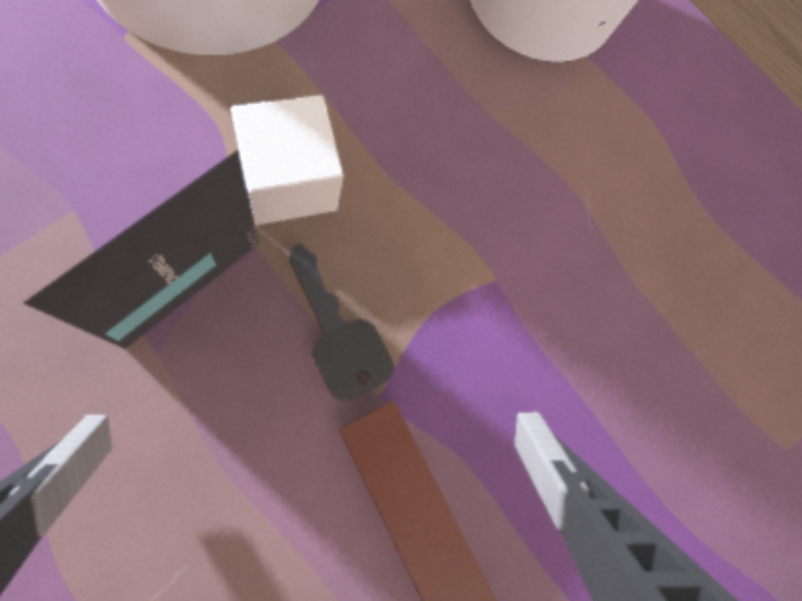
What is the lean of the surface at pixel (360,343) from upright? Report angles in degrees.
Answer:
roughly 90 deg
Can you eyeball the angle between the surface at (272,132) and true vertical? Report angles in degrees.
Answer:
roughly 90 deg
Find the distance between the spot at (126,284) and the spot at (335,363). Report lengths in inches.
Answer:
roughly 2 in
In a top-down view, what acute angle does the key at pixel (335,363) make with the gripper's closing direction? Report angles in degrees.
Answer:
roughly 63 deg
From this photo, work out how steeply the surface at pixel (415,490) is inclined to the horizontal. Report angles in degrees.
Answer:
roughly 0 deg
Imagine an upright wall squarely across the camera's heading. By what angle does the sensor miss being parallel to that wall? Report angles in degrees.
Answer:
roughly 73 deg
